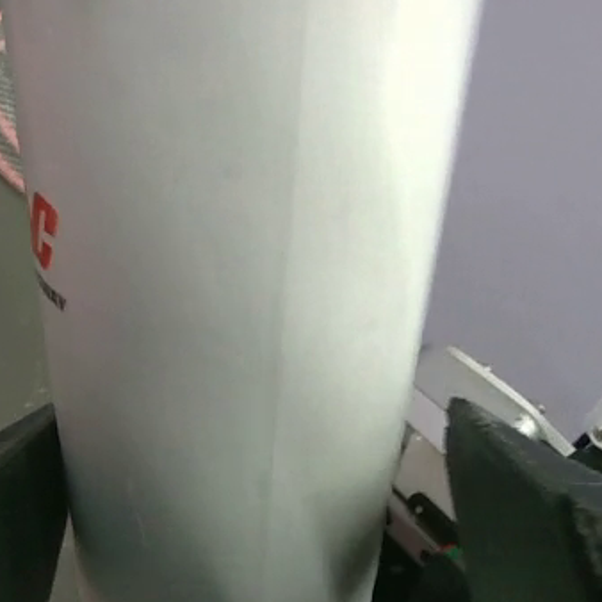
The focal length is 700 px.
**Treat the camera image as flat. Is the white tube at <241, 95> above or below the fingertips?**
In the camera image, the white tube at <241, 95> is above the fingertips.

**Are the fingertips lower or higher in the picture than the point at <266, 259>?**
The fingertips are lower in the picture.

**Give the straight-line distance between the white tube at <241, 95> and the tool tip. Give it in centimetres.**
Around 8.5 centimetres to the white tube at <241, 95>.

